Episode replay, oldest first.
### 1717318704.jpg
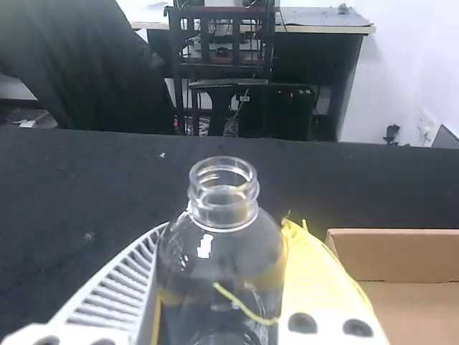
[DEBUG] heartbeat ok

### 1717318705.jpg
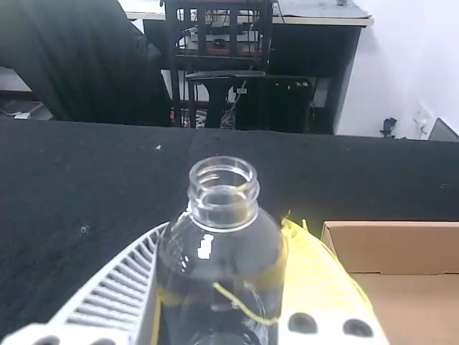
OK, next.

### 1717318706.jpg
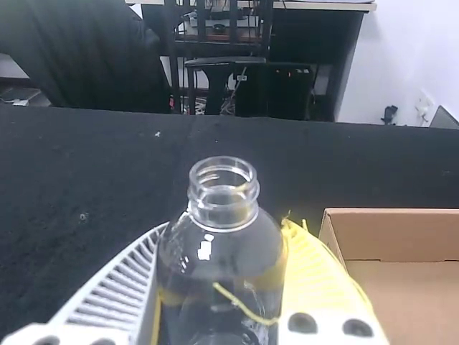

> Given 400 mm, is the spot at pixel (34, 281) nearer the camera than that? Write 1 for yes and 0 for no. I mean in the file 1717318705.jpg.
1
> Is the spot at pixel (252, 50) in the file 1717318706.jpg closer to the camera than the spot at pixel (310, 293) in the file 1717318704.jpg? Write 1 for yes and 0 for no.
0
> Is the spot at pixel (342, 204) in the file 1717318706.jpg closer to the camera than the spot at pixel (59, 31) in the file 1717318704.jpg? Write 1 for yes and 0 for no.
1
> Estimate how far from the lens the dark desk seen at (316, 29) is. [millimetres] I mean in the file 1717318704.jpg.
1294
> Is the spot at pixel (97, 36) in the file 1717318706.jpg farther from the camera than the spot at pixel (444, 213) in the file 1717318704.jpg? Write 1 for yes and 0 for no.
1
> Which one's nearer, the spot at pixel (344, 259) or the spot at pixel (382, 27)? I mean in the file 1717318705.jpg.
spot at pixel (344, 259)
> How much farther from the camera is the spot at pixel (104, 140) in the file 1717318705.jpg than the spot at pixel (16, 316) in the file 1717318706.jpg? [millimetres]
204
